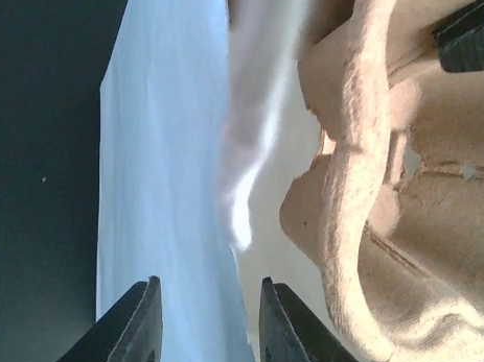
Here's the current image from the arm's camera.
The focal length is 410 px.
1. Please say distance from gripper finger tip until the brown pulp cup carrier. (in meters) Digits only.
0.083
